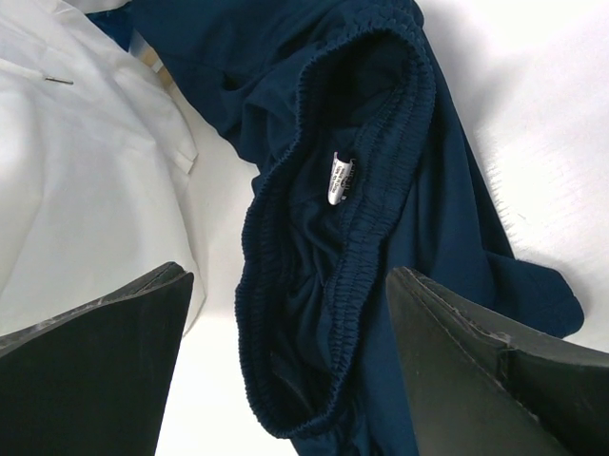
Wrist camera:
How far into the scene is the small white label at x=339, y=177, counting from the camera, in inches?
10.8
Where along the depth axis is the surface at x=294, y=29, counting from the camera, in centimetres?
29.7
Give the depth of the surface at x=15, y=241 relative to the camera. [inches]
10.5
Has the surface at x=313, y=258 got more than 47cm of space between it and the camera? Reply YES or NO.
NO.
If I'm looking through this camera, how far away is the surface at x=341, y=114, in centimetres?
29.0
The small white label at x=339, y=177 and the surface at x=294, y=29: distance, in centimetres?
11.7
